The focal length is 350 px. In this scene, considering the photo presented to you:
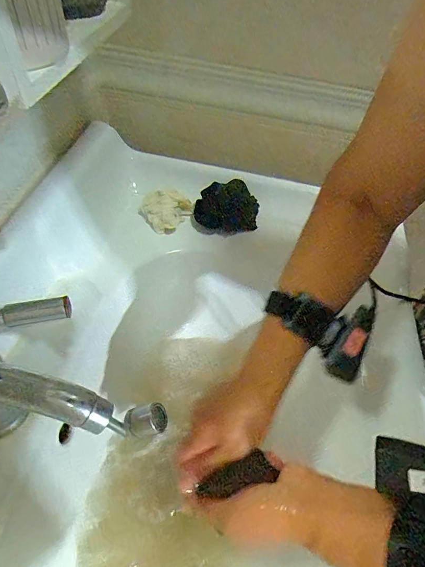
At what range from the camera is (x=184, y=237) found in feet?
1.733

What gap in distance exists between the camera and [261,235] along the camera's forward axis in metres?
0.531

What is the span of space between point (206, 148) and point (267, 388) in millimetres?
458

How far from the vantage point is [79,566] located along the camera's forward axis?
1.179ft

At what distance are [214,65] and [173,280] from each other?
0.309m

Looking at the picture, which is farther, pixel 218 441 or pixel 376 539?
pixel 218 441

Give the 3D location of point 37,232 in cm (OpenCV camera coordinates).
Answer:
(-20.9, -6.2, 42.0)

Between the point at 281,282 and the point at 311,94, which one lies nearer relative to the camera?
the point at 281,282

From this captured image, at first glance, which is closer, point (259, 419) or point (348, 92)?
point (259, 419)

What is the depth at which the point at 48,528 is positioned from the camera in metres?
0.349

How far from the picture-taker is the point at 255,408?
311 mm

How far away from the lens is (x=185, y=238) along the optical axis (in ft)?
1.734

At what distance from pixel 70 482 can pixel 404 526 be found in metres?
0.317

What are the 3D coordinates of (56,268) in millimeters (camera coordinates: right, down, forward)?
(-189, -18, 425)

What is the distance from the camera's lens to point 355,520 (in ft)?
0.784

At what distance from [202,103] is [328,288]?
1.237ft

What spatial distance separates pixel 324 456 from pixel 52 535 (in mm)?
299

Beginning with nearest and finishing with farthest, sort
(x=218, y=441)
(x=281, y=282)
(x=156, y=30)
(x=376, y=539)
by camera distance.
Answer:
1. (x=376, y=539)
2. (x=218, y=441)
3. (x=281, y=282)
4. (x=156, y=30)

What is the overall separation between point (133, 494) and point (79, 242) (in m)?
0.311

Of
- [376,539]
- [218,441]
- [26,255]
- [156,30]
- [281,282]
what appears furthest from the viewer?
[156,30]

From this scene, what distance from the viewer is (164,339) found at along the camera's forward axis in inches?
20.21

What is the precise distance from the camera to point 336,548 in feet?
0.767

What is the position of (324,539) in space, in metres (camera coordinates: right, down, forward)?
(0.076, 0.175, 0.240)
